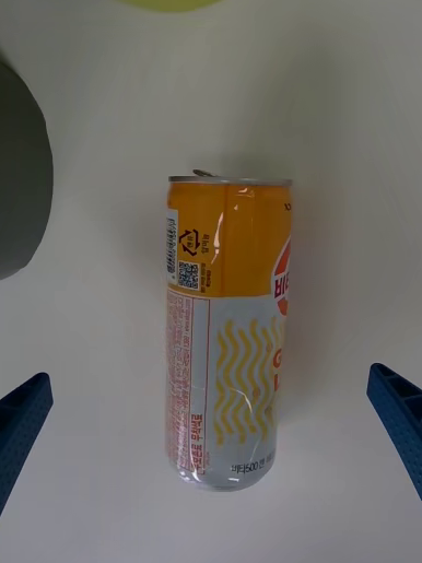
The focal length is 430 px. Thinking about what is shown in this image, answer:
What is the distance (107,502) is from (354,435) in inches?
7.08

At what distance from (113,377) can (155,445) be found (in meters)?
0.048

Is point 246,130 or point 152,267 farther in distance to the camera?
point 152,267

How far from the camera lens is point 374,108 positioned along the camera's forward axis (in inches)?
6.80

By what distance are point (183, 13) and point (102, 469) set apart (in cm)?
27.7

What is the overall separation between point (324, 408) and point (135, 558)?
0.591 ft

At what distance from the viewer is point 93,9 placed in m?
0.227

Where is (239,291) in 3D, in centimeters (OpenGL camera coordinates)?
(1.1, -0.4, -16.5)

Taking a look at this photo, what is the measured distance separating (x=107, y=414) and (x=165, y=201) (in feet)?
0.470

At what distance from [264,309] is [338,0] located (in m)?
0.132

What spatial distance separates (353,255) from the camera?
18.8 centimetres

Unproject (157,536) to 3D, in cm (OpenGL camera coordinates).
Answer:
(-3.3, -16.0, -27.7)

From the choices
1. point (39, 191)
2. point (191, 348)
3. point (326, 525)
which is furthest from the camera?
point (39, 191)

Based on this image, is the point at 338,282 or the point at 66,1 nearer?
the point at 338,282

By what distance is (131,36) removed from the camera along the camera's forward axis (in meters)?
0.219

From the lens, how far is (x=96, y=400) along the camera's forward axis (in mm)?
281

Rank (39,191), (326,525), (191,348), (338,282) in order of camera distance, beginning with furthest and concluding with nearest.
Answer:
(39,191) > (326,525) > (338,282) > (191,348)

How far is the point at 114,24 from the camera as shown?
223 mm

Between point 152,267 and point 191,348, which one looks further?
point 152,267

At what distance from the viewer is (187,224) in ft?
0.537

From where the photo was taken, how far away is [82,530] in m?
0.312

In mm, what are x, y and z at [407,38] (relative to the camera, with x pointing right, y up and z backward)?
(77, 96, -162)

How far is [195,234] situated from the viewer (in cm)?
16.2
